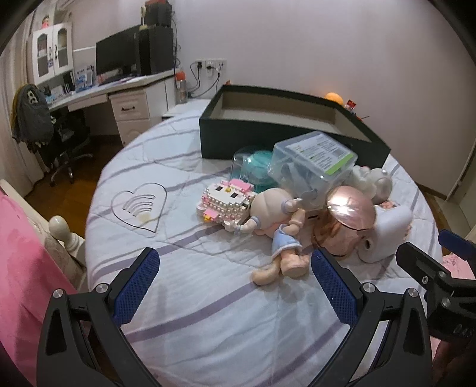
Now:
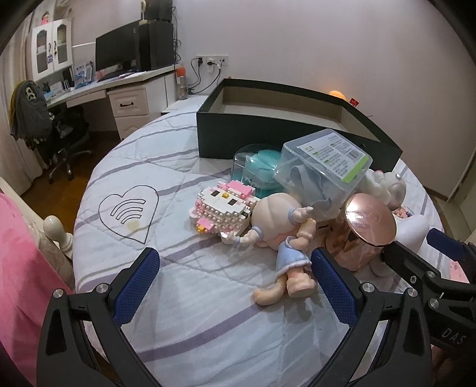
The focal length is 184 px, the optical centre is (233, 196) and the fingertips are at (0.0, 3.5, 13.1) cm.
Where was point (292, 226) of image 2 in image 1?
[285, 215]
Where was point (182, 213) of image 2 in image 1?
[188, 206]
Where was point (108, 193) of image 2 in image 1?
[119, 190]
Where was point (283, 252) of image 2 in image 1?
[277, 238]
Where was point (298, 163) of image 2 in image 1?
[288, 161]
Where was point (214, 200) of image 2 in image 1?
[218, 194]
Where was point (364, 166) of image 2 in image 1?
[348, 162]
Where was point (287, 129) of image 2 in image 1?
[281, 132]
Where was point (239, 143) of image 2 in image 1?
[238, 145]
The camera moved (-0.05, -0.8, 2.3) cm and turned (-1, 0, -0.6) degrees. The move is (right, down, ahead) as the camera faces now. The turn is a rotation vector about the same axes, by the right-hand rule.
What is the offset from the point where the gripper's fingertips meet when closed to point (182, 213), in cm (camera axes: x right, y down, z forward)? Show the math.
Same point in image 1: (188, 206)
Lens distortion: small
Corrected for the turn = (188, 206) rotated by (1, 0, 0.6) degrees = (188, 202)
Shift in y = 202 - 213 = -11 px
Pixels from centre = 202 - 196 = 6 px
Depth = (focal length × move down - pixels from centre × move ahead) / shift = (184 × (-0.8) - 6 × 2.3) / (-11) = (-147.2 - 13.8) / (-11) = -161 / (-11) = 14.6 cm
Right of the camera ≈ -4.2 cm
Down from the camera ≈ 1.4 cm
Offset = (right, down, depth) - fingertips = (-4.2, 1.4, 14.6) - (0.0, 3.5, 13.1) = (-4.2, -2.1, 1.5) cm
Between the fingers? no
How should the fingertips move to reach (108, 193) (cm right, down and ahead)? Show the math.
Same point in image 1: (119, 190)
Lens distortion: too large to triangulate
Depth ≈ 15.9 cm
Right of the camera ≈ -13.0 cm
Down from the camera ≈ -0.3 cm
Offset = (right, down, depth) - fingertips = (-13.0, -0.3, 15.9) - (0.0, 3.5, 13.1) = (-13.0, -3.8, 2.8) cm
Between the fingers? no
